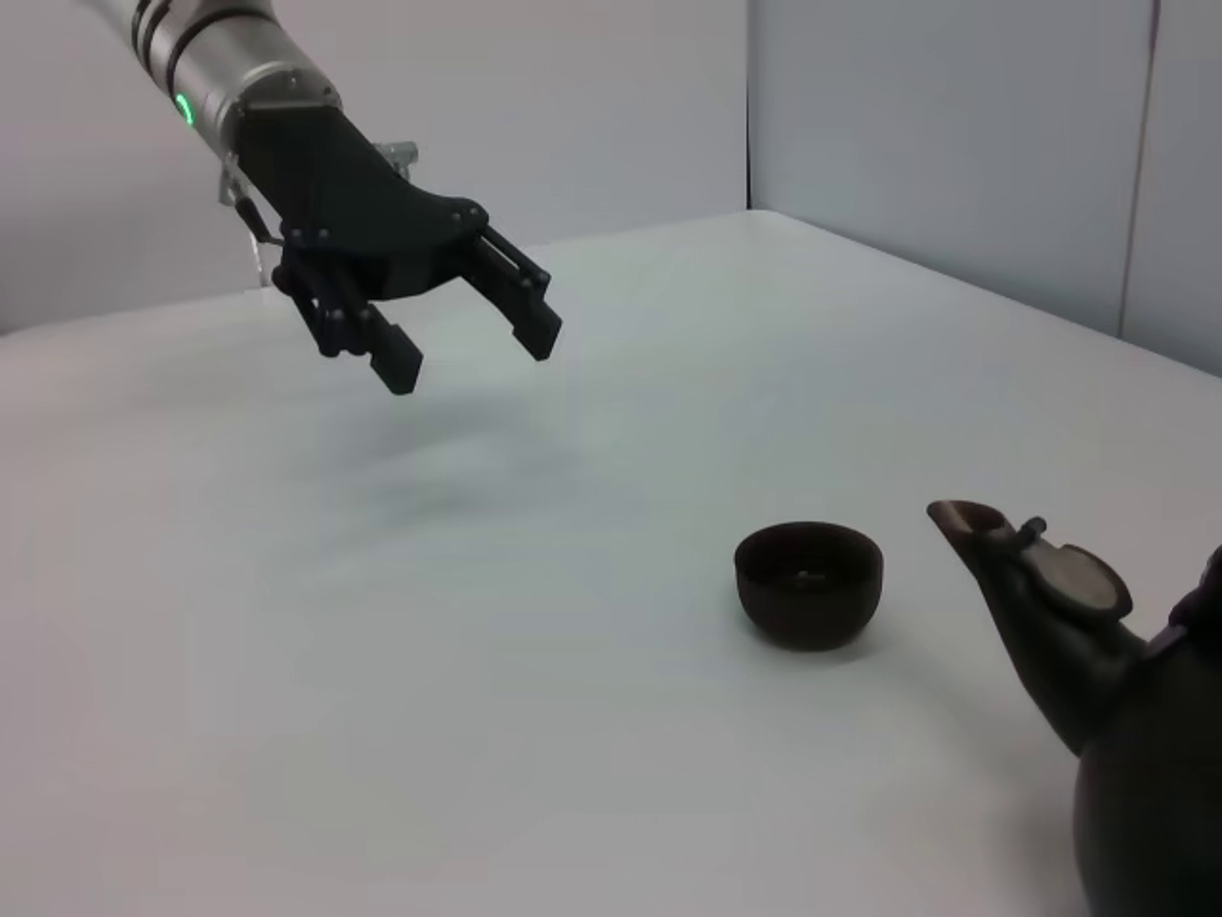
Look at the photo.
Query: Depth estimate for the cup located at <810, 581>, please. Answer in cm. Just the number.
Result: 41
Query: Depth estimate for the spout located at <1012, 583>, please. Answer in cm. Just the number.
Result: 30
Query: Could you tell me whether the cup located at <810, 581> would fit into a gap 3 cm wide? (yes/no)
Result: no
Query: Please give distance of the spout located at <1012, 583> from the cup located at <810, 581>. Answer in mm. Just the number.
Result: 121
